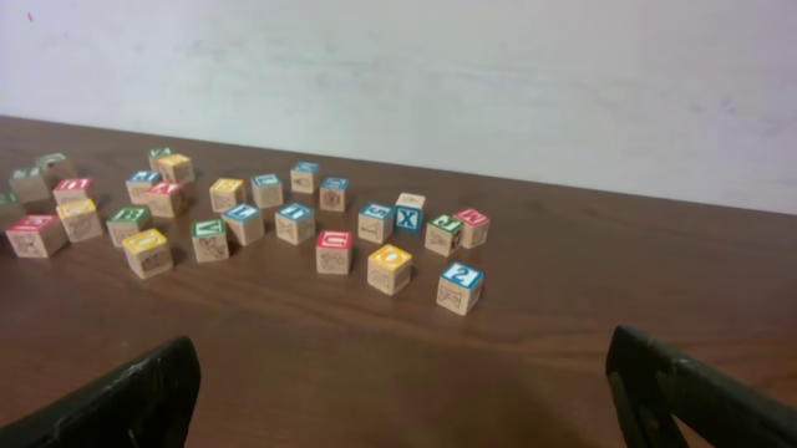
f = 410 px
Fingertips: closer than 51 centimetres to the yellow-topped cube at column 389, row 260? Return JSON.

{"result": true}

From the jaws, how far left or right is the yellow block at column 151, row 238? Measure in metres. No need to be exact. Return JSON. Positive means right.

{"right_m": -0.22}

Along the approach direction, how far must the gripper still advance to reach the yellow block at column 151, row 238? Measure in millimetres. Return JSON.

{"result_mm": 256}

